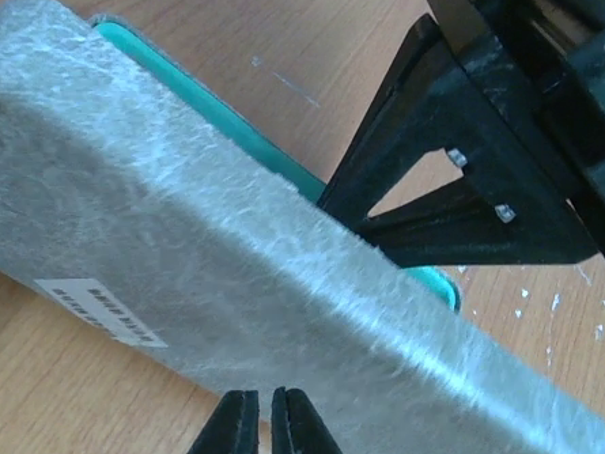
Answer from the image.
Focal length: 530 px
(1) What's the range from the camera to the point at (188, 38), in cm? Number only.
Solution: 18.5
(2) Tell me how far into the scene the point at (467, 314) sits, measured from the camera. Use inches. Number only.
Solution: 9.1
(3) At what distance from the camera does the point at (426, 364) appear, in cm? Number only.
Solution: 9.7
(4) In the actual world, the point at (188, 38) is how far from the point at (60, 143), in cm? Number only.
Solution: 12.6
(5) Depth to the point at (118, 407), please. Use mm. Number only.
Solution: 141
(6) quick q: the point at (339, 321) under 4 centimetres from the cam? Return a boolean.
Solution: False
